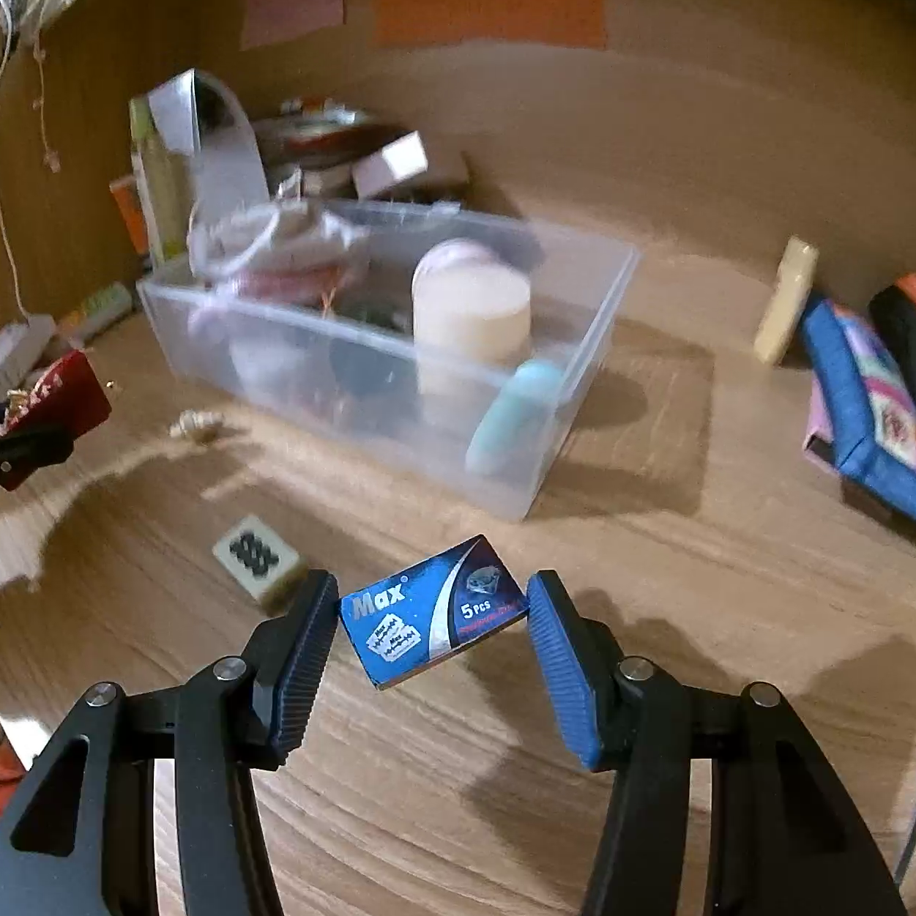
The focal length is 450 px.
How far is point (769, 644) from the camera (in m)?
0.138
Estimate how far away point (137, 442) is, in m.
0.237
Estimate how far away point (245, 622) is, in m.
0.161
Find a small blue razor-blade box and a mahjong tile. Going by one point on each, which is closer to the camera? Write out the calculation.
Small blue razor-blade box: at (433, 614), depth ≈ 11.4 cm
Mahjong tile: at (258, 556), depth ≈ 16.4 cm
Compare the depths: 11.4 < 16.4
Closer to the camera: small blue razor-blade box
